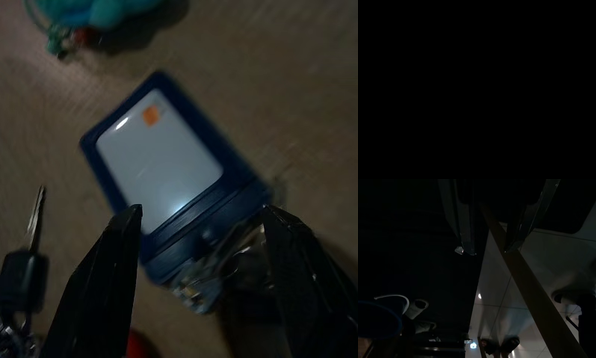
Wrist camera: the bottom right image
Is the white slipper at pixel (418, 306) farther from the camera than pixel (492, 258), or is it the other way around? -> The white slipper at pixel (418, 306) sits farther back.
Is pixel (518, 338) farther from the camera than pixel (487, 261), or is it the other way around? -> Pixel (518, 338) sits farther back.
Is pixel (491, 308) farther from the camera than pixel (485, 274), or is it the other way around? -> Pixel (491, 308) sits farther back.
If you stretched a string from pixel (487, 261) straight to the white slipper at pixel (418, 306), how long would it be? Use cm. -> About 57.0 cm apart.
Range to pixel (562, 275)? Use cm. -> Its depth is about 91.8 cm.
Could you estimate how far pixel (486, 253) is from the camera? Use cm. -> It's about 81.9 cm away.
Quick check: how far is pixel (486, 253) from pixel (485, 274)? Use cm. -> roughly 14.2 cm
